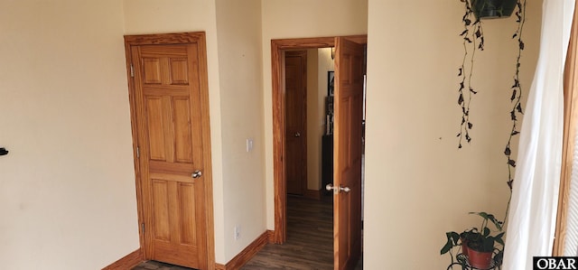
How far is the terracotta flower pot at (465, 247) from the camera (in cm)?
213.1
